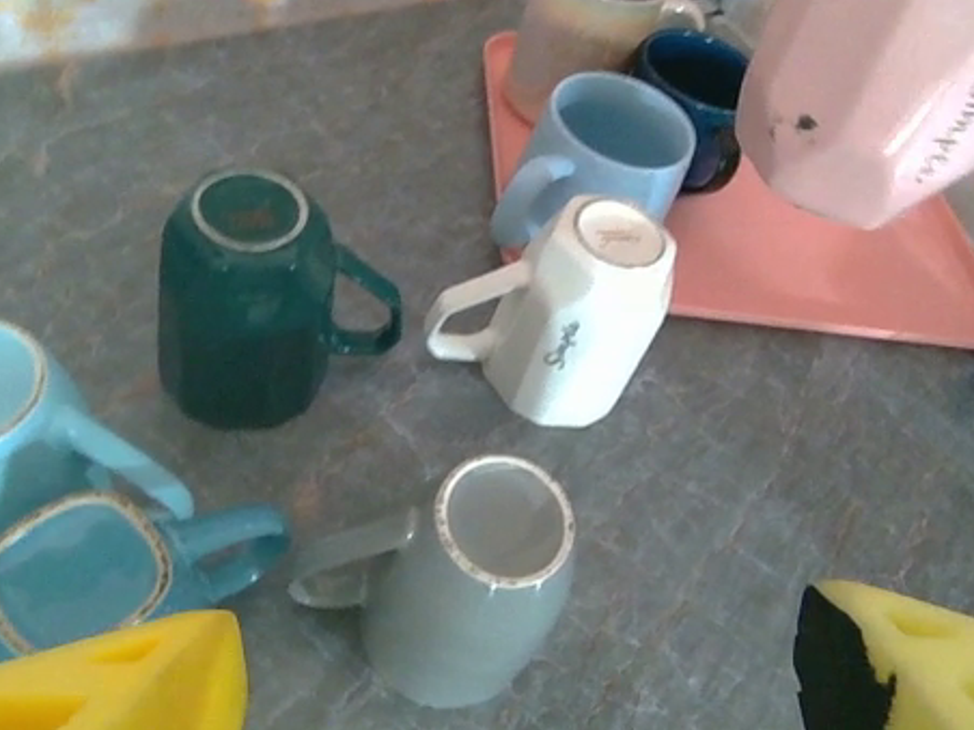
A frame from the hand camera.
If the dark green mug at (251, 259) and the grey-green mug at (457, 582) traded places, would the grey-green mug at (457, 582) then be on the left or right of the dark green mug at (251, 259) in the photo?
a. right
b. left

b. left

Starting at the dark green mug at (251, 259) in the picture, which direction, left or right, leads horizontally to the grey-green mug at (457, 582)?
a. left
b. right

b. right

With y growing downward, would a filter keeping objects whose y is smaller than the y of the dark green mug at (251, 259) keep the grey-green mug at (457, 582)?
a. yes
b. no

b. no

